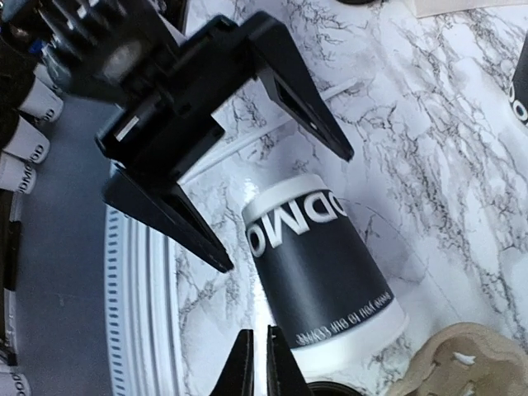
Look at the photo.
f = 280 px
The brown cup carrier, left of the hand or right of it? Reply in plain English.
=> The lateral correction needed for the brown cup carrier is to the right.
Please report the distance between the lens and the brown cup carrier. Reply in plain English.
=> The distance between the lens and the brown cup carrier is 0.159 m.
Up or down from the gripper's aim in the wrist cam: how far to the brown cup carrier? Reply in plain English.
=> In the eye-in-hand camera, the up/down gap between the gripper's aim and the brown cup carrier is 0.102 m down.
